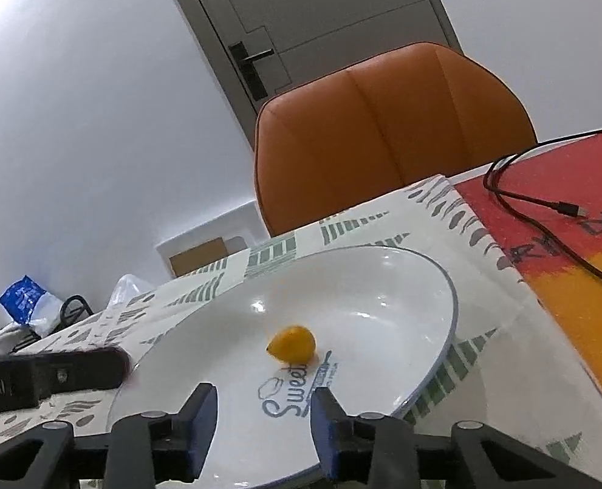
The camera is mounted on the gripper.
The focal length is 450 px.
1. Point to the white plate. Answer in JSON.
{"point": [400, 286]}
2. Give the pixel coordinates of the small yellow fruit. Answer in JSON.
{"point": [293, 343]}
